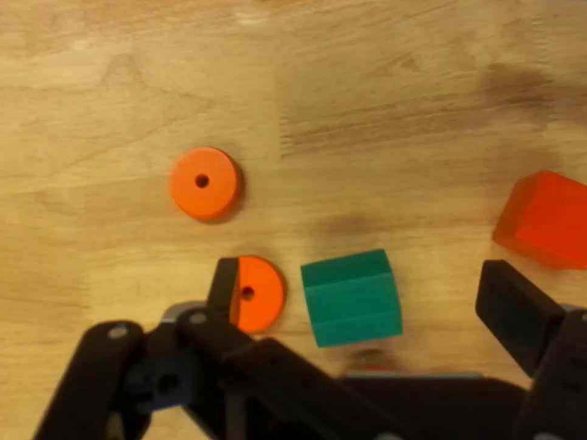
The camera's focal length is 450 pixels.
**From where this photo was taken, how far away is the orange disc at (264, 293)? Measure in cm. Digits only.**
21.4

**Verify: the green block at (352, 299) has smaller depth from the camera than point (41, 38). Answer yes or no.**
Yes

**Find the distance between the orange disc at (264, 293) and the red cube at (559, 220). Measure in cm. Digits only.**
13.1

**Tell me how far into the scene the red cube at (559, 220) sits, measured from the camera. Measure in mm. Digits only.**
191

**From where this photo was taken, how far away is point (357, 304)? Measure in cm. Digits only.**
18.7

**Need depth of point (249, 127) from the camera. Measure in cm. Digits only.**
23.6

